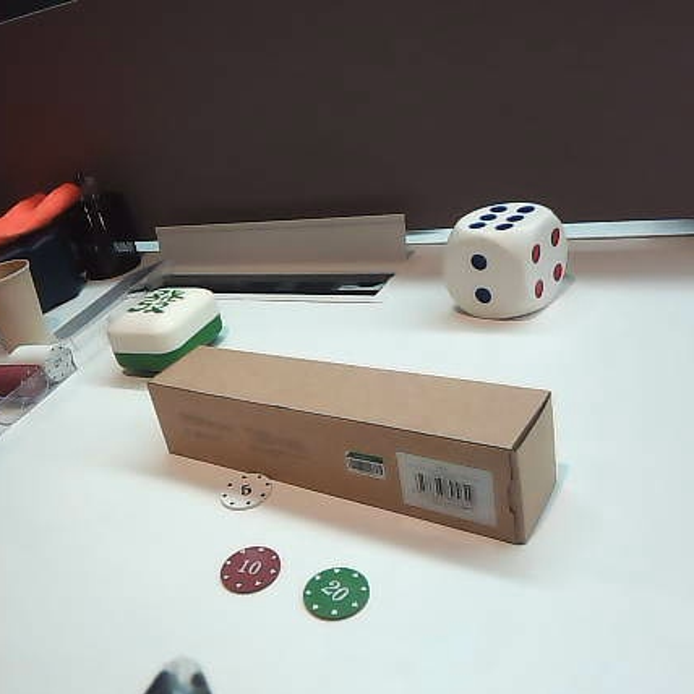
(1) Splitting the picture with one vertical line so the dark red chip located at (252, 568) and the large white die located at (505, 271) land on different sides, which side gets the dark red chip located at (252, 568): left or right?
Solution: Left
(2) If the robot pushed the green chip located at (339, 591) sideways toward the large white die located at (505, 271), would it push to the left or right, as seen by the camera?
Solution: Right
(3) Would the gripper need to open wider for the brown rectangular box located at (454, 453) than for the dark red chip located at (252, 568)?
Solution: Yes
(4) If you wanted to hide one of these under the other, which would go underneath, the brown rectangular box located at (454, 453) or the dark red chip located at (252, 568)?
Solution: The dark red chip
